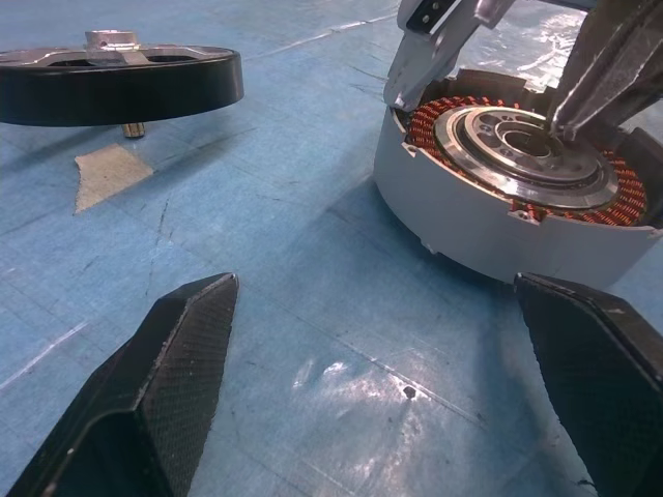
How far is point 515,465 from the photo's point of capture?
0.086 metres

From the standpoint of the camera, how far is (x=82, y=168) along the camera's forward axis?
5.21 inches

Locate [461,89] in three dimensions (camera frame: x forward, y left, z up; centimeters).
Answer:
(15.3, -4.8, 6.2)

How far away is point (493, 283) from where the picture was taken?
12.3 cm

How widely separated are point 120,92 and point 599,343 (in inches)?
4.94

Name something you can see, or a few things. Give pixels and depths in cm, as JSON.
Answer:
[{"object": "housing", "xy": [487, 222], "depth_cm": 10.2}]

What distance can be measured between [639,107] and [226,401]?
5.21 inches

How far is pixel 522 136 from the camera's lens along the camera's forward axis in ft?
0.434

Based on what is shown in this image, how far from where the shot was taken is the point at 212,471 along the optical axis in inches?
3.02

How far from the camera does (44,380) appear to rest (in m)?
0.084

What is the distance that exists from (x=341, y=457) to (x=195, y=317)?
41 millimetres

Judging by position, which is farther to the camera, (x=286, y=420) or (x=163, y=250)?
(x=163, y=250)

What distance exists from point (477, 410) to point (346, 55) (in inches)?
8.28

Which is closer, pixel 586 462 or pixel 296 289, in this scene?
pixel 586 462

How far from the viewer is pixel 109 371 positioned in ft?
0.204

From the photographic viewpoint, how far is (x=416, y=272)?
0.398ft

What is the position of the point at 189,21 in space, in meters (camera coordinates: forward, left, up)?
(0.239, 0.087, 0.139)

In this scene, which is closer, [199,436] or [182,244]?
[199,436]
